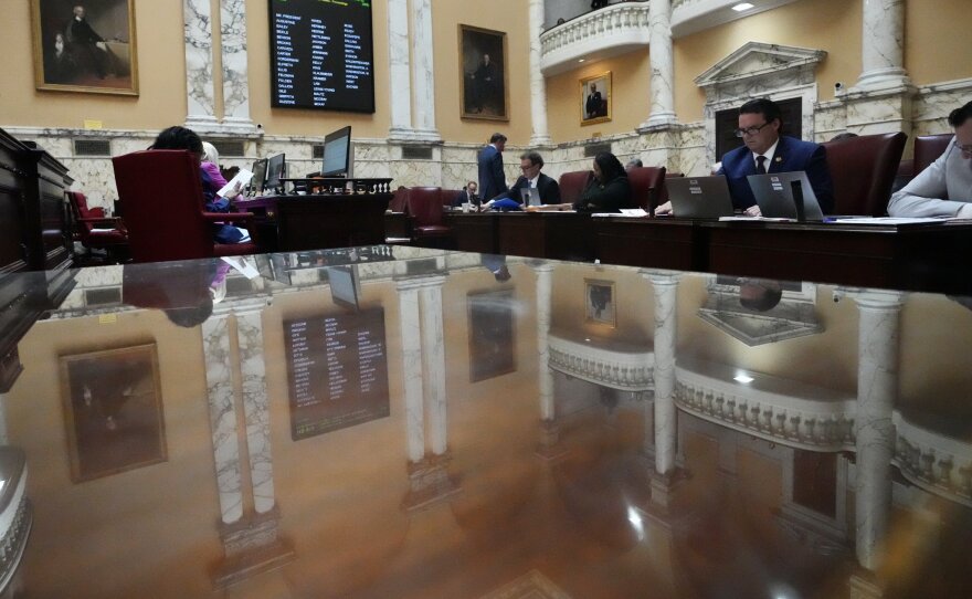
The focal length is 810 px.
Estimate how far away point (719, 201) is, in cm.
379.8
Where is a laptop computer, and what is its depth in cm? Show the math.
Pixel: (783, 196)
Edge pixels: (747, 178), (823, 213)
Apparent size = sqrt((823 - 747)^2 + (213 - 178)^2) = 84 px
Actual size: about 34.6 cm
Distance = focal length * actual size / apparent size = 810 * 34.6 / 84 = 333.6 cm
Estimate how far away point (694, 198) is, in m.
3.890
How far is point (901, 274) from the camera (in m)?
2.667
